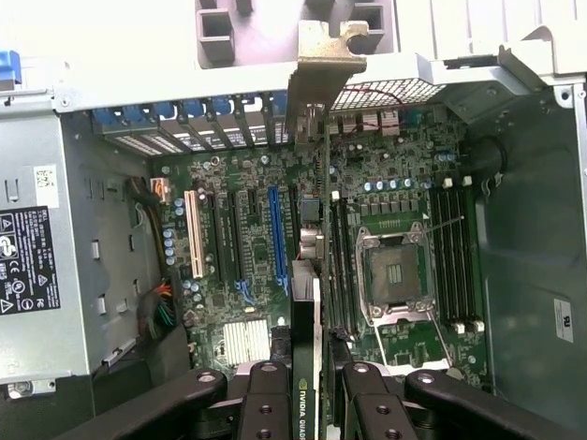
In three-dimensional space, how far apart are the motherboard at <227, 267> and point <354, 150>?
About 175 millimeters

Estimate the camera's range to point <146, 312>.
About 306 millimeters

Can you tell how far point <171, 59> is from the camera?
About 387 millimeters

